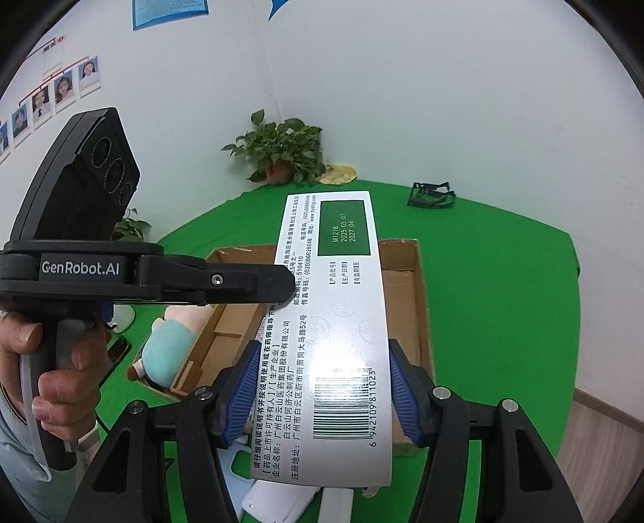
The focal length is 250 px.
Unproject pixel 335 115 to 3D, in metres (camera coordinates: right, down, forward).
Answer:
(0.057, -0.725, 0.949)

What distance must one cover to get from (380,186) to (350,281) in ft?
3.29

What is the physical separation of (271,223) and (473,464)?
1.03 m

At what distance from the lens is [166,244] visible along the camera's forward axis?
3.275 ft

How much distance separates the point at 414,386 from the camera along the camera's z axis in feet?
0.27

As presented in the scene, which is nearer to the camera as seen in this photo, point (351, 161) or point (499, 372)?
point (499, 372)

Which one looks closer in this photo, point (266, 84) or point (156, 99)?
point (156, 99)

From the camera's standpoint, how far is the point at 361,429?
9.2 cm

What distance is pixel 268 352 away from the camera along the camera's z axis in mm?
115

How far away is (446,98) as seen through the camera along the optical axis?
0.59 meters

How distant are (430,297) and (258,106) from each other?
124.8cm

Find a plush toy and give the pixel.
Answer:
(165, 350)

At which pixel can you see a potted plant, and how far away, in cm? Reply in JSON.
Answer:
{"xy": [286, 155], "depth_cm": 104.5}

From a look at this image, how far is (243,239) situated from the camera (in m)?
0.97

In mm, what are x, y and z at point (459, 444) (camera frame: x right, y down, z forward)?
(38, 47, 50)

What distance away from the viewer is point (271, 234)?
0.95 meters

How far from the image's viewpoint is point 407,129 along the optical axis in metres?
0.78

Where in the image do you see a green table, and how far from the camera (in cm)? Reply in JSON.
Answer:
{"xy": [503, 306], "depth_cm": 46.2}

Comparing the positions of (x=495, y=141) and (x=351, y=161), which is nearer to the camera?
(x=495, y=141)

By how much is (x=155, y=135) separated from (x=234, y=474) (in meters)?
1.24
